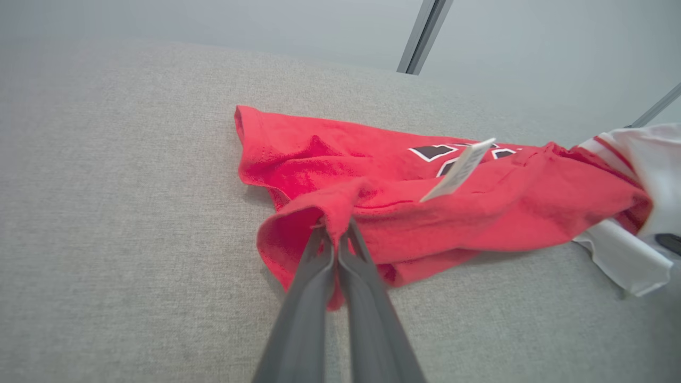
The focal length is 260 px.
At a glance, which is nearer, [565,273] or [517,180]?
[517,180]

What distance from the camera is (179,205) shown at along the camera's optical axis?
16.7cm

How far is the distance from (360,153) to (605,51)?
38.77 inches

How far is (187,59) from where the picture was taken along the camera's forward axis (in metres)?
0.290

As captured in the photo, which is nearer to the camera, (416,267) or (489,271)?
(416,267)

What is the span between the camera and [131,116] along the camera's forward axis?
0.207 m

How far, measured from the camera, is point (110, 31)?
503 mm

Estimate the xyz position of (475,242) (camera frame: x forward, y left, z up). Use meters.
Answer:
(0.166, -0.087, -0.024)

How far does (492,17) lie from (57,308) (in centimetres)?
87.0

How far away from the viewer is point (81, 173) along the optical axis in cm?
16.6

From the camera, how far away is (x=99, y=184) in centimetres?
16.4

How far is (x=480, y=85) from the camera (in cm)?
75.8

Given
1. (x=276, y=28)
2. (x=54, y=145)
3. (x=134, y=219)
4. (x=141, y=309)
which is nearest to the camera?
(x=141, y=309)

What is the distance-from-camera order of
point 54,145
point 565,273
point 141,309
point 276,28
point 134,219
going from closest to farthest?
point 141,309 < point 134,219 < point 54,145 < point 565,273 < point 276,28

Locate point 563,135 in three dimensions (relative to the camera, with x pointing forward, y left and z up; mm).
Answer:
(368, -326, 100)

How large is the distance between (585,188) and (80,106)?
40.3 centimetres

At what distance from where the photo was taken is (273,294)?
148mm

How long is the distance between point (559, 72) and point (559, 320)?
2.928 ft

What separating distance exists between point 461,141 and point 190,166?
9.34 inches

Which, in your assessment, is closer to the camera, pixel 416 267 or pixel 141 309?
pixel 141 309

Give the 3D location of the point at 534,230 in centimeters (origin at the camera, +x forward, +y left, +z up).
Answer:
(18.0, -13.7, -1.8)

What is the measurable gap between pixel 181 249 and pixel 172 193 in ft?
0.142

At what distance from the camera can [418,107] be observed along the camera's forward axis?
314 mm
